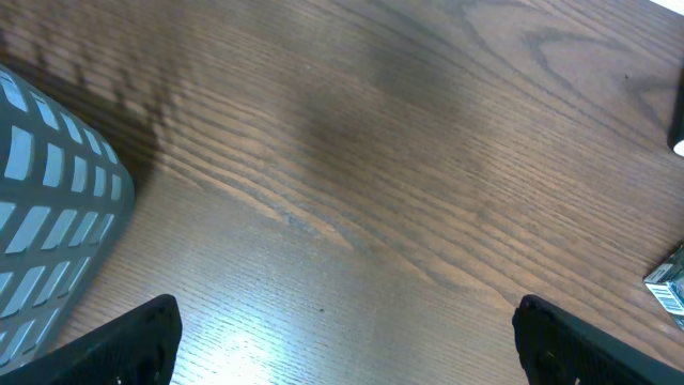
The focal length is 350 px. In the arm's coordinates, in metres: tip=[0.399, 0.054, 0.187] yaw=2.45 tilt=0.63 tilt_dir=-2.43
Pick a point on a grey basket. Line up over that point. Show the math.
Grey basket: pixel (67, 197)
Spot straight below the gripper: (314, 272)
Error right in the image ~ -0.137 m
Error up in the image ~ 0.045 m
Image right, in the arm's axes = (cos(yaw), sin(yaw)) = (cos(2.45), sin(2.45)) = (-0.770, 0.638)
Image up, in the arm's axes = (-sin(yaw), cos(yaw)) = (-0.638, -0.770)
Move = error right * image right + error up * image up = -0.137 * (-0.770, 0.638) + 0.045 * (-0.638, -0.770) = (0.077, -0.122) m
Goal = tip + move = (0.399, 0.054) + (0.077, -0.122) = (0.476, -0.068) m
Length of the move = sqrt(0.077**2 + (-0.122)**2) = 0.144 m
Lined up before the move (within 0.02 m)? 0.144 >= 0.02, so no
